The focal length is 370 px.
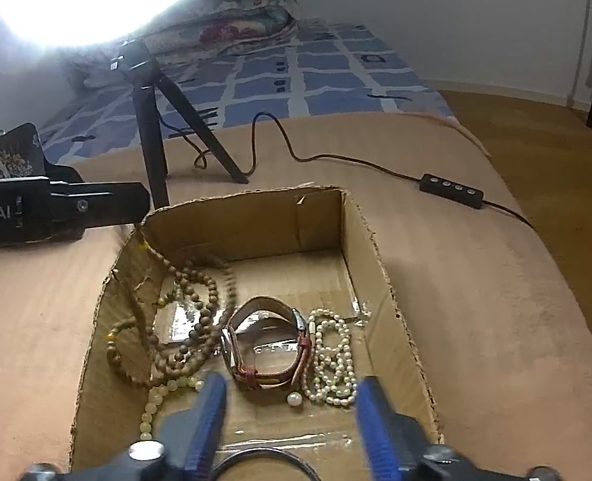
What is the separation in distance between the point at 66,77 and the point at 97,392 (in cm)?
116.1

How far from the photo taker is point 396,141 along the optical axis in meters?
0.453

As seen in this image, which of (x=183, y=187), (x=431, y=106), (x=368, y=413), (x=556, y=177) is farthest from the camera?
(x=556, y=177)

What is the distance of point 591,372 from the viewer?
200 millimetres

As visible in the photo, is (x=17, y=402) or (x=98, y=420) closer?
(x=98, y=420)

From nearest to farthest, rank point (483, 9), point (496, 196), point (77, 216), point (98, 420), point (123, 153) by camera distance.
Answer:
point (77, 216)
point (98, 420)
point (496, 196)
point (123, 153)
point (483, 9)

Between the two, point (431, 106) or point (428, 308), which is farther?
point (431, 106)

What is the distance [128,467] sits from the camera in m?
0.065

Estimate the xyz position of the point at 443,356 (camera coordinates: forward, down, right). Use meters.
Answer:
(0.227, 0.077, 0.101)

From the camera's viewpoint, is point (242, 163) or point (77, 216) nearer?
point (77, 216)

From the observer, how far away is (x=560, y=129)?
1.229 meters

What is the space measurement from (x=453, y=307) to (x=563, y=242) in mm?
749

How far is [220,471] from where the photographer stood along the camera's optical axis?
6.86 inches

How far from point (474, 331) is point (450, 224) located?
11.9 cm

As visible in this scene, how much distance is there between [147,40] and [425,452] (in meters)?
1.163

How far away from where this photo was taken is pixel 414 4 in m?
1.249

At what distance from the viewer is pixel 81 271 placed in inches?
12.81

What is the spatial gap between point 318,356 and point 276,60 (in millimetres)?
842

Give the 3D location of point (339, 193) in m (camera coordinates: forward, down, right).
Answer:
(0.270, -0.035, 0.032)

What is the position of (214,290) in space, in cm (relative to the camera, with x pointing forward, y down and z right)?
(27.6, 3.8, -6.3)

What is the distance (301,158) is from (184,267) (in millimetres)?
209

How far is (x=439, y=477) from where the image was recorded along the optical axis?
66 millimetres

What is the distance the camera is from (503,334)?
23.5 cm
